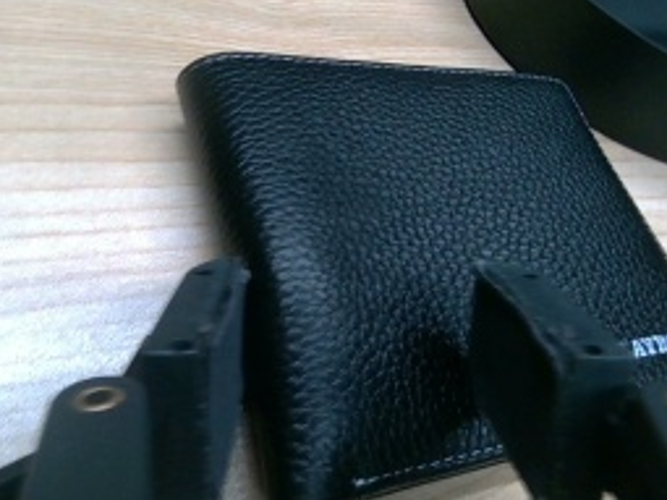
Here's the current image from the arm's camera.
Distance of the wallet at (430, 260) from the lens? about 10.4 cm
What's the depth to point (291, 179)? about 10.2 cm
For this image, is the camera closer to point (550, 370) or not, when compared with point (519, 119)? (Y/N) Y
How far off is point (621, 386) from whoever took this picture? about 6.9 cm
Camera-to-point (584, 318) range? about 7.8 cm
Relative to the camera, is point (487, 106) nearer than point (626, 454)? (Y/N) N
